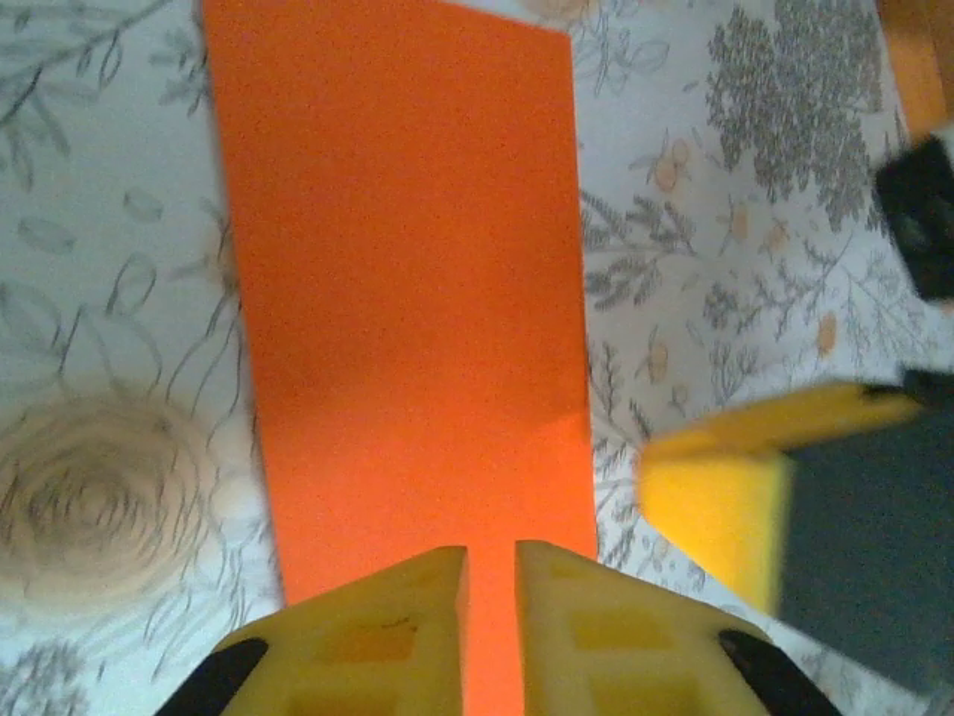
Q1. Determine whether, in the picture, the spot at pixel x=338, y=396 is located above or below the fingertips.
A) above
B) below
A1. A

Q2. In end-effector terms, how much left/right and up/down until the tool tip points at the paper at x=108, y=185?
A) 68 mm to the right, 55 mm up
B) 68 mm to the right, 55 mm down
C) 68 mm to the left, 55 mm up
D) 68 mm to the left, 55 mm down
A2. C

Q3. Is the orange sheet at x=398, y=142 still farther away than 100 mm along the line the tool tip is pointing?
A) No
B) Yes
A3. A

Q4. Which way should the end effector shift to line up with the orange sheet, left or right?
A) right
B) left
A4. B

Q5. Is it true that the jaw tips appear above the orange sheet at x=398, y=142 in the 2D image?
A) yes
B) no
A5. B

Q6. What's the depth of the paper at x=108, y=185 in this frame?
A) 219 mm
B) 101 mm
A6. B

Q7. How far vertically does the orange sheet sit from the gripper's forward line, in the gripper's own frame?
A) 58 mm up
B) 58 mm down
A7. A

